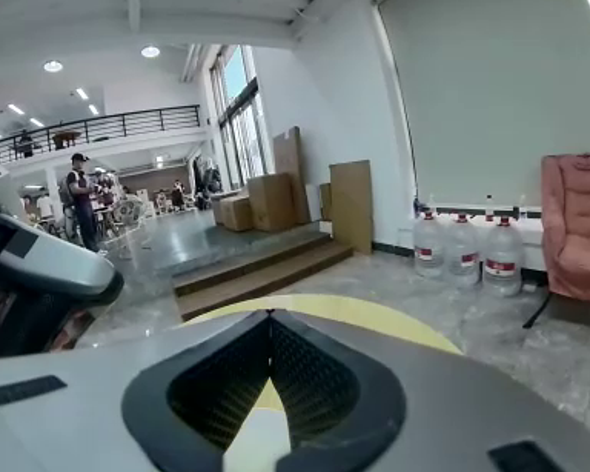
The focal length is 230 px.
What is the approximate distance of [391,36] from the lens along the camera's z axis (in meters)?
1.486

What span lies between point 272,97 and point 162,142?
2555 millimetres

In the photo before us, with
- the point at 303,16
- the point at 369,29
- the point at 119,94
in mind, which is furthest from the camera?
the point at 119,94

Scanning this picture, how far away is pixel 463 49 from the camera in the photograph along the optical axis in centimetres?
111.7

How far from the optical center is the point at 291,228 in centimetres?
265.8

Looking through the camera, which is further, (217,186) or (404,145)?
(217,186)

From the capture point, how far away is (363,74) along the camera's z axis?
1725 mm

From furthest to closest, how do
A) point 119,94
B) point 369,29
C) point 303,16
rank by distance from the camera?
point 119,94 > point 303,16 > point 369,29

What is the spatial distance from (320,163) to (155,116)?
3.565 m

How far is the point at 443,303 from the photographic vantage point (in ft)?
4.389

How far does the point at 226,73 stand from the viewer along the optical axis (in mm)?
3925

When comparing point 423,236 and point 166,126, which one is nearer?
point 423,236

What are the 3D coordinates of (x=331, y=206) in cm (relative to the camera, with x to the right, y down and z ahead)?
(41.0, -32.4, 259.1)

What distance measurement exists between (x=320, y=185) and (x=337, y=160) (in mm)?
405

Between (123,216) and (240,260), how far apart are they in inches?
58.60

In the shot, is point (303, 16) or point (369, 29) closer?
point (369, 29)

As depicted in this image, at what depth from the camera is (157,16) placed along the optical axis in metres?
1.305

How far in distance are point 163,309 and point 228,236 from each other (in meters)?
1.211

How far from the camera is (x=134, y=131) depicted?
355.1 cm

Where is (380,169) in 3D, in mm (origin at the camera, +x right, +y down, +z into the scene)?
(773, -573, 1972)

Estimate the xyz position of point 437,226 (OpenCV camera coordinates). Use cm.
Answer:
(100.3, -4.1, 152.9)

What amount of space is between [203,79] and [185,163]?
1.854 m

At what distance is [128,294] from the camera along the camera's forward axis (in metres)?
1.896
